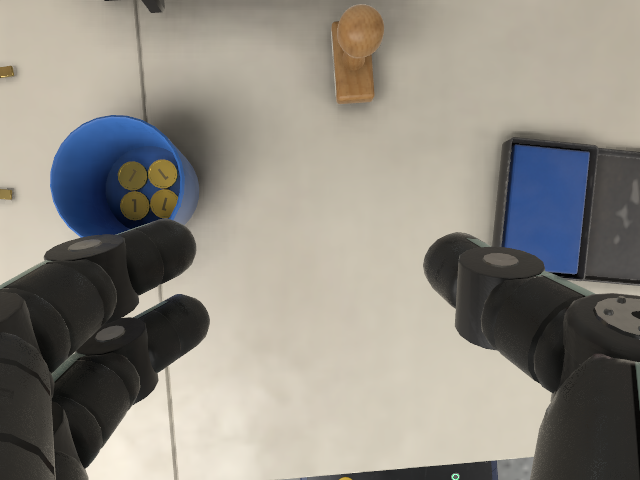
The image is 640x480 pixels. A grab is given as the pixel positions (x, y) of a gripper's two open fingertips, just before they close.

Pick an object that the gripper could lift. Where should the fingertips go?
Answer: [[321, 34], [393, 53]]

